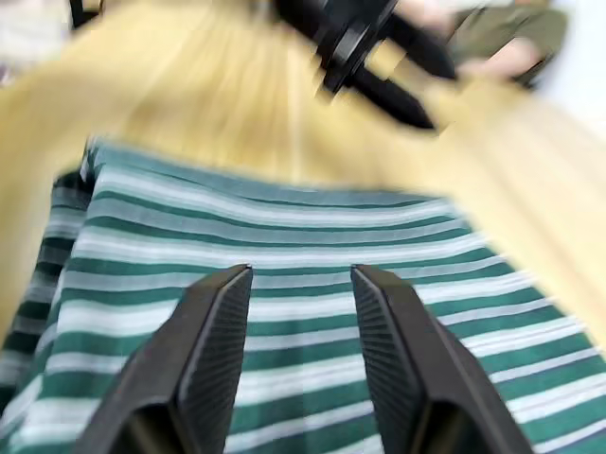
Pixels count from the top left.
<question>Which is closer to the camera if you compare the striped cloth at (283, 236) and the point at (45, 304)?</question>
<answer>the point at (45, 304)</answer>
<question>Tell me the distance from the viewpoint to the point at (73, 327).</question>
<answer>118 millimetres</answer>
<question>How far away from the viewer does the point at (388, 319) sit?</question>
<answer>65 millimetres</answer>
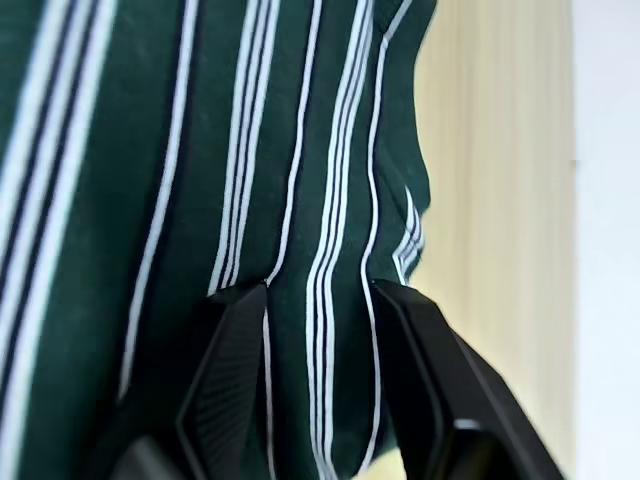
<question>Tell me the distance from the viewpoint to the striped cloth at (251, 150).</question>
<answer>94 millimetres</answer>
<question>How far away from the viewer does the point at (454, 338) sit?</question>
<answer>66 millimetres</answer>
